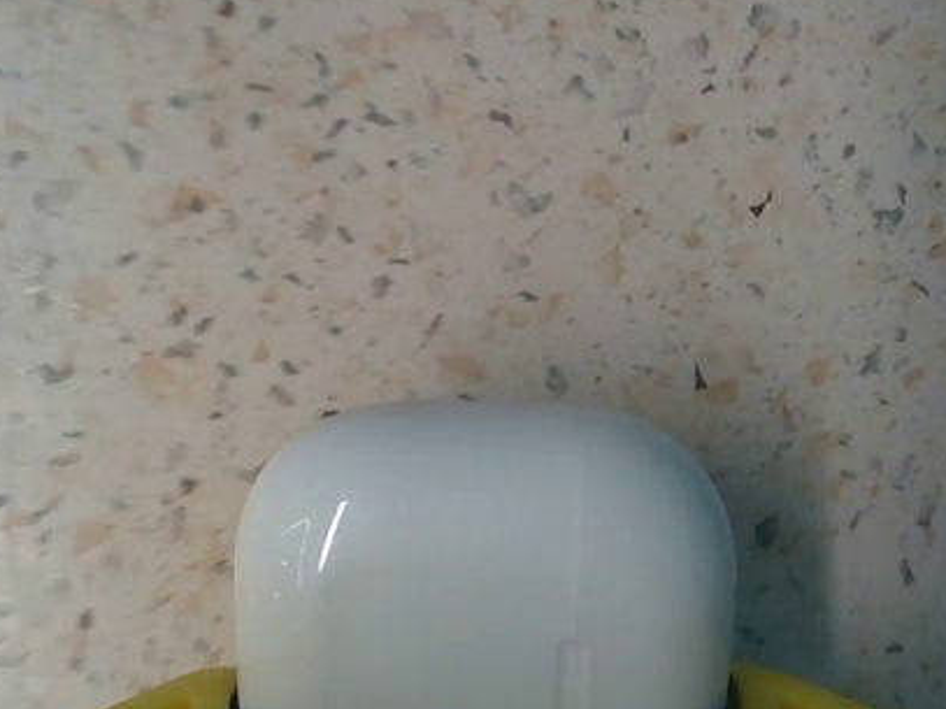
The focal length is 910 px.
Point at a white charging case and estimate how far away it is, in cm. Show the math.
Pixel: (484, 591)
Edges: (238, 668), (728, 668)
Size in pixels = 728 − 238 = 490 px
Real size ≈ 4.2 cm
Distance = focal length × real size / size in pixels = 910 × 4.2 / 490 = 7.8 cm
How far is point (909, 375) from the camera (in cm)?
10.8
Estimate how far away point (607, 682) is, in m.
0.074
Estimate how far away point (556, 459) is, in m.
0.077
